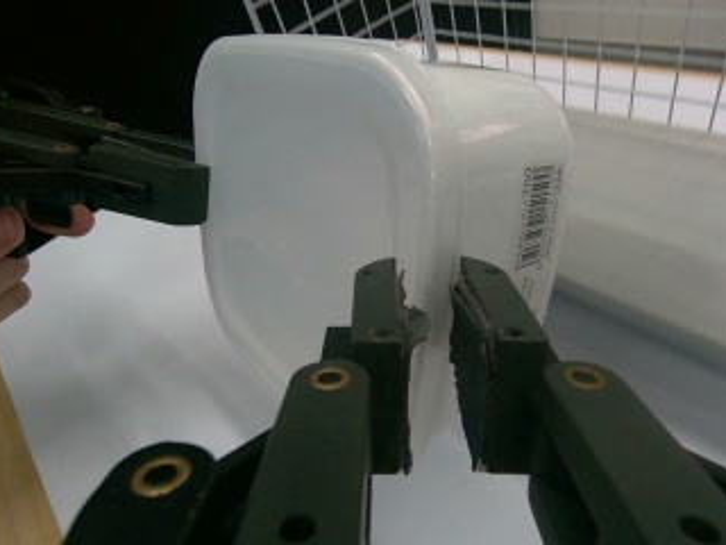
please estimate depth for the barcode label located at column 534, row 216
Answer in a sentence.
Answer: Relative to the camera, the barcode label located at column 534, row 216 sits at a depth of 5.7 in.
Am I right that the surface at column 613, row 139 is closer to the camera than the surface at column 681, row 382, or not? (yes/no)
Answer: no
Of the two, the surface at column 416, row 135 and the surface at column 298, row 264, which one is farther back? Answer in a sentence.
Answer: Between the surface at column 298, row 264 and the surface at column 416, row 135, the one that lies farther from the camera is the surface at column 298, row 264.
what is distance between the barcode label located at column 534, row 216 and the surface at column 298, row 264
Answer in a sentence.
Answer: The distance from the barcode label located at column 534, row 216 to the surface at column 298, row 264 is 3.1 in.
depth of the surface at column 144, row 353
Answer in a sentence.
Answer: In camera coordinates, the surface at column 144, row 353 has a depth of 12.9 in.
how far between the surface at column 720, row 334 and the surface at column 416, row 135
Answer in a sentence.
Answer: The segment joining the surface at column 720, row 334 and the surface at column 416, row 135 has a length of 7.5 in.
distance camera the surface at column 720, row 334
Answer in a sentence.
Answer: In this image, the depth of the surface at column 720, row 334 is roughly 8.2 in.
Say the depth of the surface at column 713, row 428. Answer in a sentence.
Answer: The camera depth at the surface at column 713, row 428 is 7.8 in.
